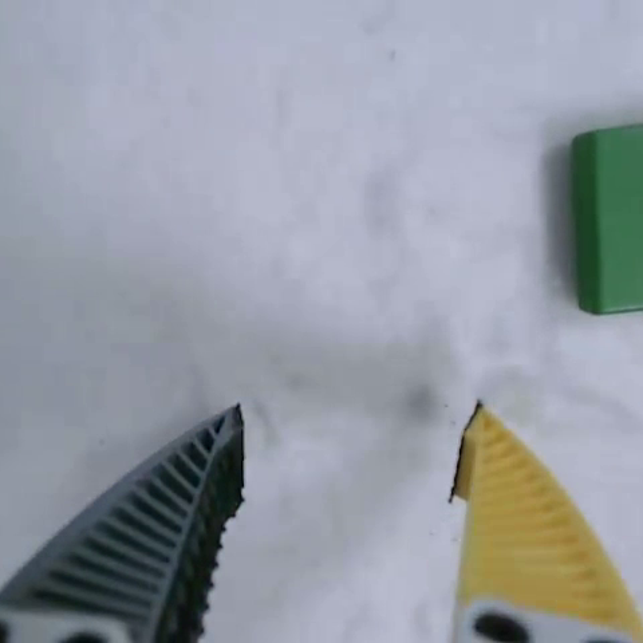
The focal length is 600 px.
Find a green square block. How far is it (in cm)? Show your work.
Position in the image: (640, 177)
Edge pixels: (639, 126), (639, 308)
Size in pixels = 308 - 126 = 182 px
True size ≈ 3.4 cm
Depth = focal length * true size / size in pixels = 600 * 3.4 / 182 = 11.2 cm
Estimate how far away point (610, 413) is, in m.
0.132
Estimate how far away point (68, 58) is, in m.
0.124
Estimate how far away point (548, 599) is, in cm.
8.1
